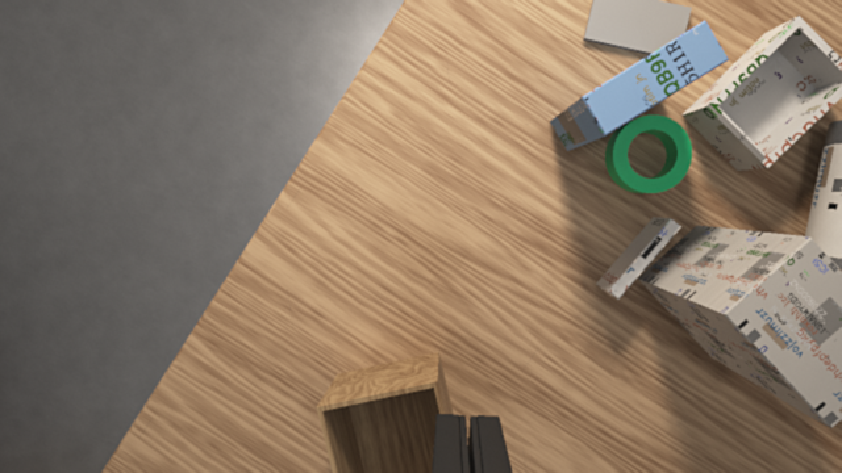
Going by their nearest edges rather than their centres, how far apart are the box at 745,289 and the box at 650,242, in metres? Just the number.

0.011

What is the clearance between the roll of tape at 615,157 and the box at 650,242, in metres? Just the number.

0.017

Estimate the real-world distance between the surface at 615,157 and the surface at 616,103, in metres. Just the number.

0.082

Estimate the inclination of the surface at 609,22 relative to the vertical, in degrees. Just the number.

90

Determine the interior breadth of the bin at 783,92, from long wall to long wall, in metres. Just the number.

0.044

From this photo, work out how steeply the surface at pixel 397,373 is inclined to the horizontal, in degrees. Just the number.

90

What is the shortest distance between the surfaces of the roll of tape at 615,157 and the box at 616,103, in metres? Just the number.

0.005

